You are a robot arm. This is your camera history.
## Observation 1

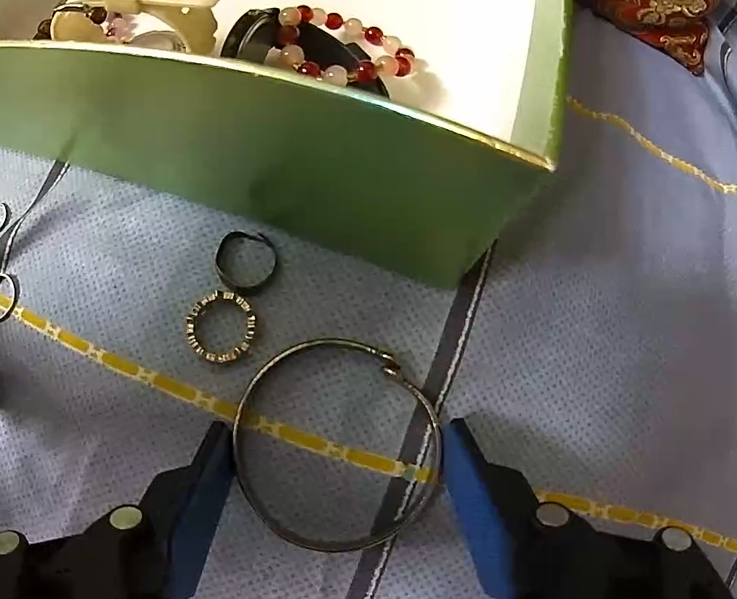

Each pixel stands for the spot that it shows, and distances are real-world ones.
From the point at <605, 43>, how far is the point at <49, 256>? about 0.288 m
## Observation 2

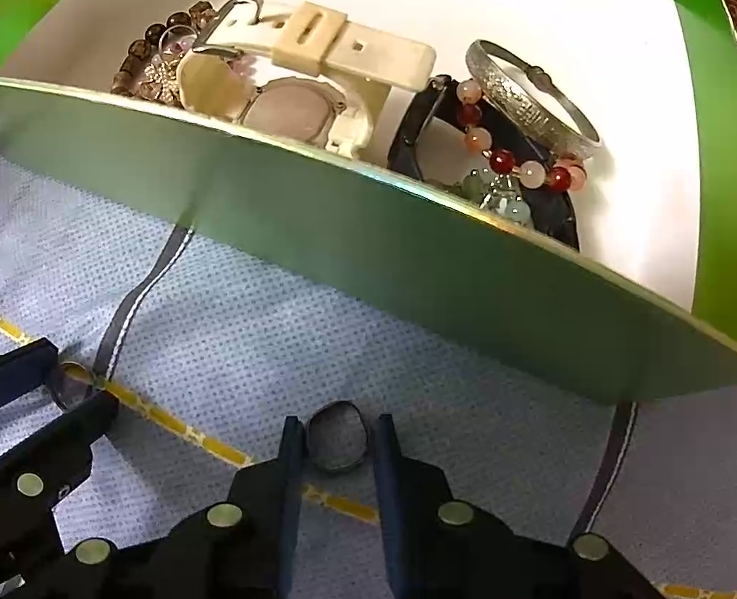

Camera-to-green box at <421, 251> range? about 0.088 m
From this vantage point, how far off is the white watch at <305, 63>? about 0.098 m
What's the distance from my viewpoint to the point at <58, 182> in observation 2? about 0.149 m
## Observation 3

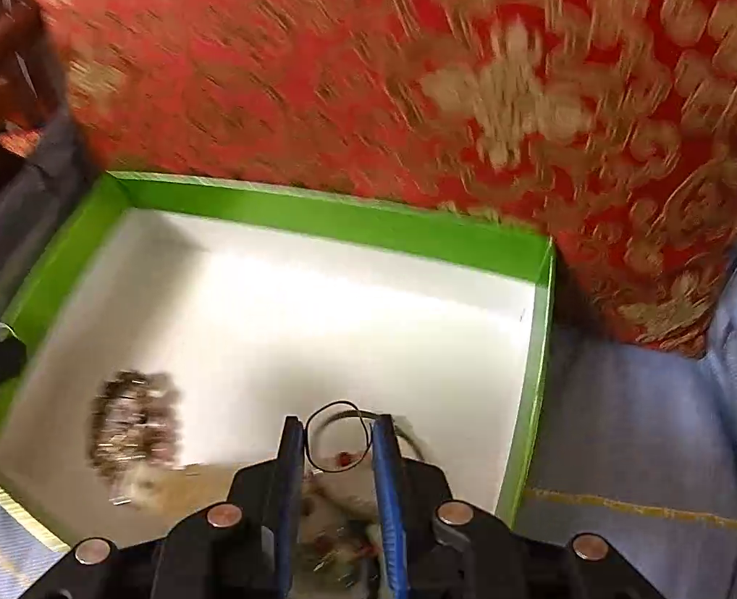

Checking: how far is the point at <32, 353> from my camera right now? about 0.220 m
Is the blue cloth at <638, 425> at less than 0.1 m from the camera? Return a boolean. false
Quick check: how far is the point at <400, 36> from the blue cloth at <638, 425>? about 0.229 m
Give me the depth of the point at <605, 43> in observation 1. about 0.194 m
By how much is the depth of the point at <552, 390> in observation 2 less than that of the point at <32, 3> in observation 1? 0.031 m
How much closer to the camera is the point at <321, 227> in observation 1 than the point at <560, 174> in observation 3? 0.032 m
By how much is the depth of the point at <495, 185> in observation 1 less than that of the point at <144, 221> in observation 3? 0.211 m
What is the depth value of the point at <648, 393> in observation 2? about 0.105 m
